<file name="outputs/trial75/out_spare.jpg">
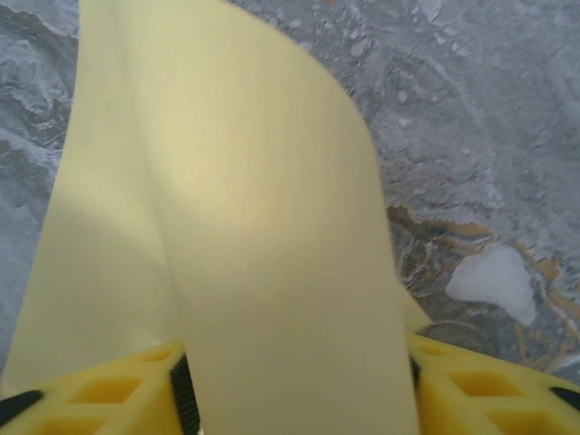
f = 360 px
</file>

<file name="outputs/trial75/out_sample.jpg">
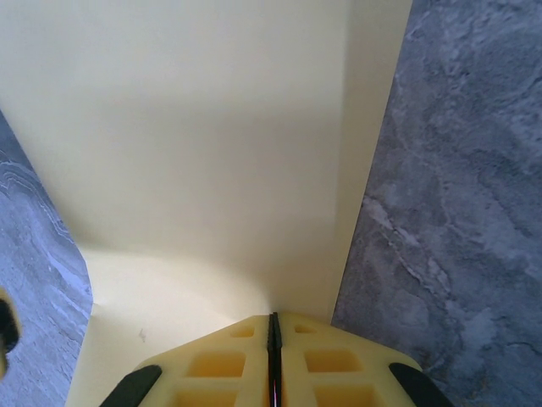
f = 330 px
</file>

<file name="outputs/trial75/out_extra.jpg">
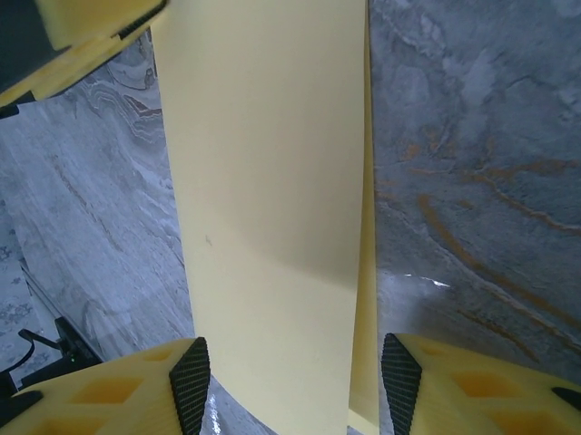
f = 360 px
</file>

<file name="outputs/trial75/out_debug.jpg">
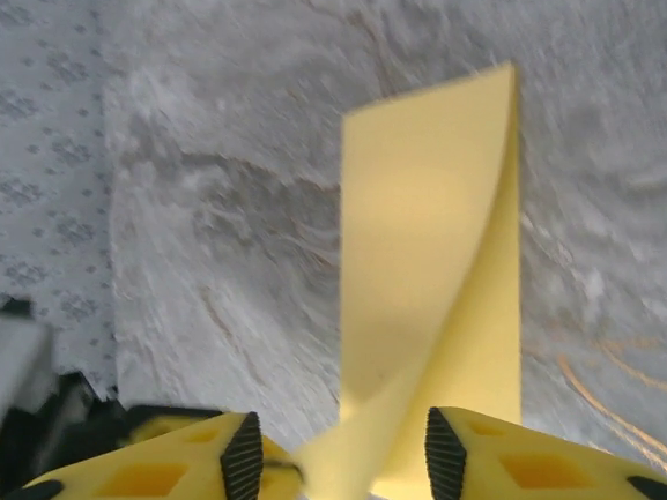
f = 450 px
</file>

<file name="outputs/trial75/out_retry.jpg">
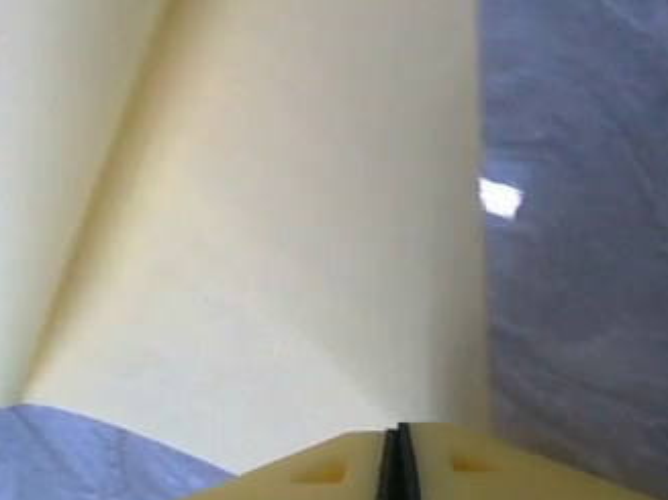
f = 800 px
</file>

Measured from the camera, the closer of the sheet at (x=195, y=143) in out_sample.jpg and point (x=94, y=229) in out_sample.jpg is the sheet at (x=195, y=143) in out_sample.jpg.
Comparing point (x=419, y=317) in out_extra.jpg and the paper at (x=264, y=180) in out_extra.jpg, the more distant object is the paper at (x=264, y=180) in out_extra.jpg.
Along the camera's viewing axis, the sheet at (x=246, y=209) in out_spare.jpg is 6.5 centimeters out.
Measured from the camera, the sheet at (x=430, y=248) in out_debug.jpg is 19.2 centimeters away.
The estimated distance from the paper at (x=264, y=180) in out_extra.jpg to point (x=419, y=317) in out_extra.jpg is 6.3 centimeters.
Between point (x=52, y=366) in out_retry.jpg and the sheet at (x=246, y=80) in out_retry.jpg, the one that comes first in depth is the sheet at (x=246, y=80) in out_retry.jpg.
